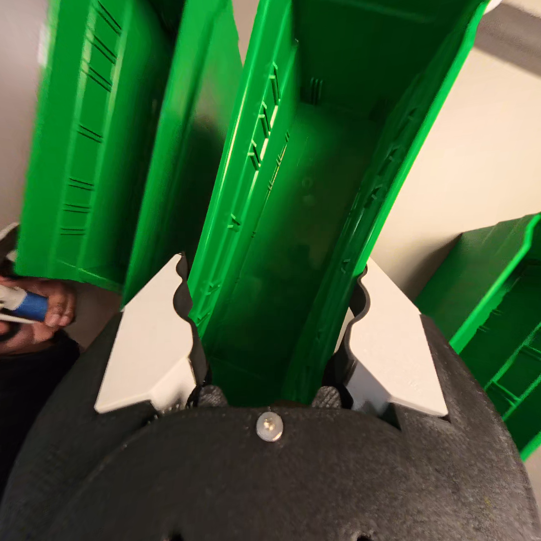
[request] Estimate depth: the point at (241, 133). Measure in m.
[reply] It's about 0.125 meters away.
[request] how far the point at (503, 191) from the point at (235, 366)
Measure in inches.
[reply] It comes to 13.6 inches.
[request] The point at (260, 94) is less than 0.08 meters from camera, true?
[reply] no
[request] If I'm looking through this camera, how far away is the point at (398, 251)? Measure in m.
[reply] 0.276 meters from the camera.
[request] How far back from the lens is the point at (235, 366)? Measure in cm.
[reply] Somewhere near 22.5 centimeters.
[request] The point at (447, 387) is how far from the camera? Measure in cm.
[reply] Around 6.3 centimeters.
